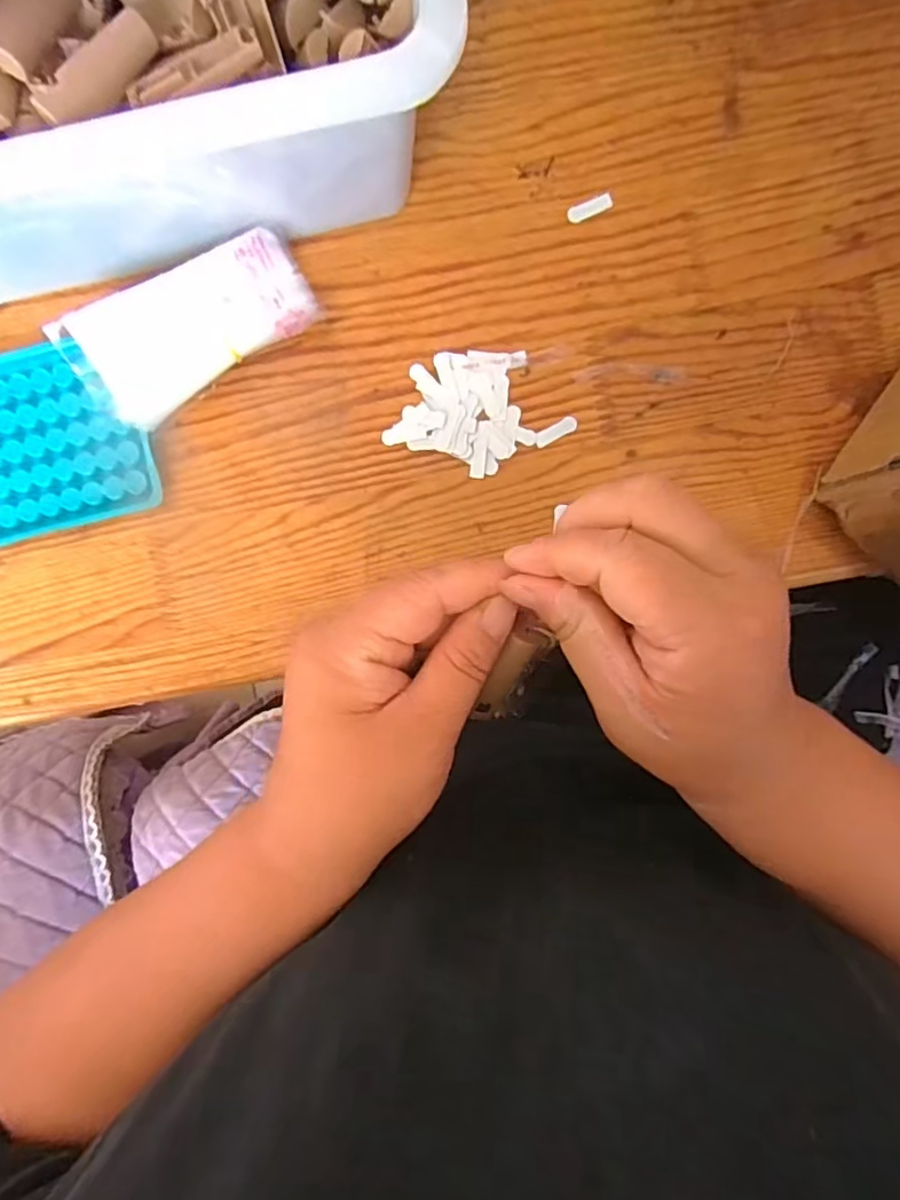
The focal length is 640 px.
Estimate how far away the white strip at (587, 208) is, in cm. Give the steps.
Edges: (567, 219), (612, 199)
Real size ≈ 2.5 cm
Apparent size = sqrt((612 - 567)^2 + (219 - 199)^2) = 49 px
Depth = focal length * real size / apparent size = 640 * 2.5 / 49 = 32.7 cm
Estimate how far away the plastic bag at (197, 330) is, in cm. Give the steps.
Edges: (99, 381), (290, 254)
Real size ≈ 11.3 cm
Apparent size = sqrt((290 - 99)^2 + (381 - 254)^2) = 229 px
Depth = focal length * real size / apparent size = 640 * 11.3 / 229 = 31.6 cm
